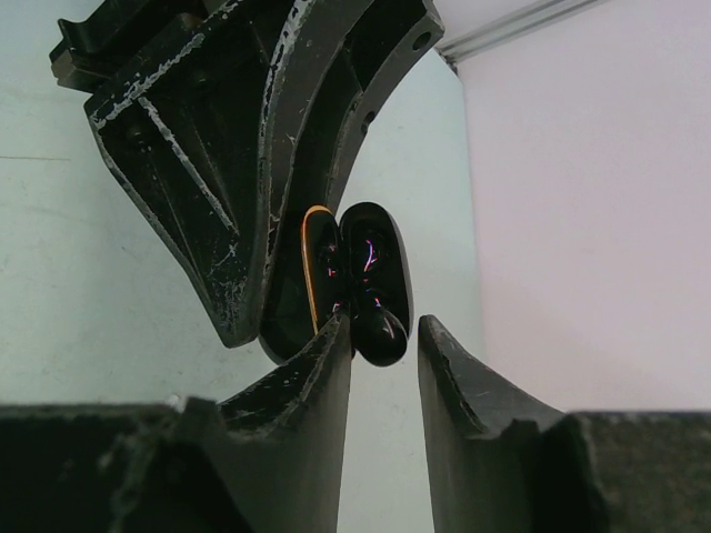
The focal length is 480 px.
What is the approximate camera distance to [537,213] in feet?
2.496

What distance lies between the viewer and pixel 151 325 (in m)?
0.321

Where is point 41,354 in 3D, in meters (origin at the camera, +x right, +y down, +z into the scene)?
(-0.170, 0.048, 0.268)

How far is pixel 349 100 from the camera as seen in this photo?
0.161m

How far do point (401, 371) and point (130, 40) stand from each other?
0.469m

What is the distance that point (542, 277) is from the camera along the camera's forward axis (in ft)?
2.417

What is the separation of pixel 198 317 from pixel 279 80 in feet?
0.847

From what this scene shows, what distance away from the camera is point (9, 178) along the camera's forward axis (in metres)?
0.270

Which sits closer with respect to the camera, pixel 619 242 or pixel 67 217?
pixel 67 217

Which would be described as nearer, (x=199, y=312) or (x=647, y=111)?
(x=199, y=312)

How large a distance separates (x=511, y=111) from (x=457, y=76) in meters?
0.126

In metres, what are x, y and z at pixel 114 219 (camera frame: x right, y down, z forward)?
(-0.153, -0.030, 0.313)

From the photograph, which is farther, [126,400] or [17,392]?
[126,400]

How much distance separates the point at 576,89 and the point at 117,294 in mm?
749

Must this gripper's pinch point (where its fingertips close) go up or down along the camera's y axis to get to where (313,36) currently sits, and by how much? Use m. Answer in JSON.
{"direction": "up", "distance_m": 0.077}

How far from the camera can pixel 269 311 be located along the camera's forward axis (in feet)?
0.520

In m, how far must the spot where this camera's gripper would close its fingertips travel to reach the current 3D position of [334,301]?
0.016

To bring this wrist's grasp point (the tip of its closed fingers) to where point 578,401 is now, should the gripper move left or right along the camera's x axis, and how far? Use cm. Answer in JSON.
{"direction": "right", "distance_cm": 31.5}

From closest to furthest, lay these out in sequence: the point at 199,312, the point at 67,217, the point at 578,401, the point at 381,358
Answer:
the point at 381,358 → the point at 67,217 → the point at 199,312 → the point at 578,401

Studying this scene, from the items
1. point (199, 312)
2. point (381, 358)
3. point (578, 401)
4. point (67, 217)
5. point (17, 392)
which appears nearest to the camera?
point (381, 358)

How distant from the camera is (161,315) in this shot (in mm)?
328

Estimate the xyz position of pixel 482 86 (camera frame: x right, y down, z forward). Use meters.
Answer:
(0.236, -0.334, 0.870)

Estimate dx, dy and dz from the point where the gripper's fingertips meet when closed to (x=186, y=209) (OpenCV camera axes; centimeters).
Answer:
(-6.2, -3.6, 0.7)

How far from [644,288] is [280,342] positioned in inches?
25.57

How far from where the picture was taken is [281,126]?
0.133 meters

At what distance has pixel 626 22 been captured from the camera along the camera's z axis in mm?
730

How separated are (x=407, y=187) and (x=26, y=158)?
44.5 centimetres
